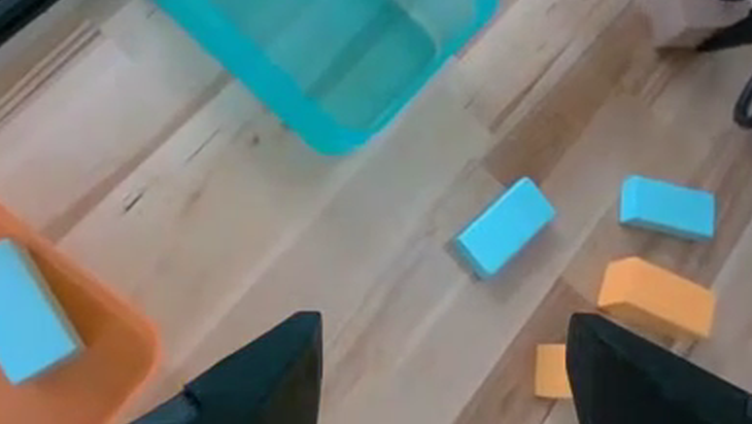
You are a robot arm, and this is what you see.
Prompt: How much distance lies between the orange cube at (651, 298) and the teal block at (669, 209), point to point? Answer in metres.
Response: 0.068 m or so.

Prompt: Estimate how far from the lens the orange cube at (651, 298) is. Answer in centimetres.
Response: 36.9 cm, roughly.

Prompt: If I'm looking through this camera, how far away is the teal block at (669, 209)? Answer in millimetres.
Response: Looks like 402 mm.

